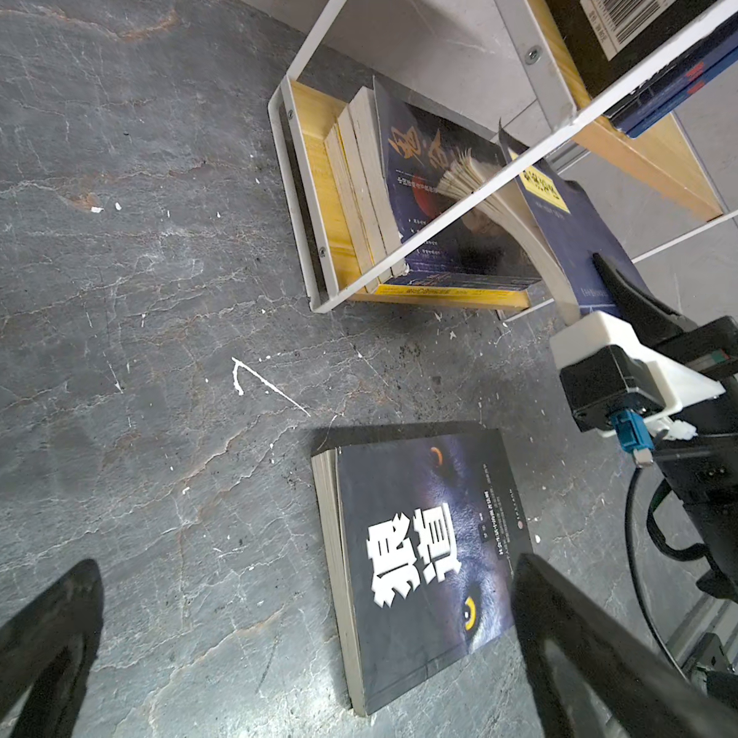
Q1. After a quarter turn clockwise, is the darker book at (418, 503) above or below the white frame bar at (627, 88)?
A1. above

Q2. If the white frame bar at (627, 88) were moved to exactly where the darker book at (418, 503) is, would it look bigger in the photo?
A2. no

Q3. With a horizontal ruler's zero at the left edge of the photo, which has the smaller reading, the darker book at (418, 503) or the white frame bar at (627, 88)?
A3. the darker book

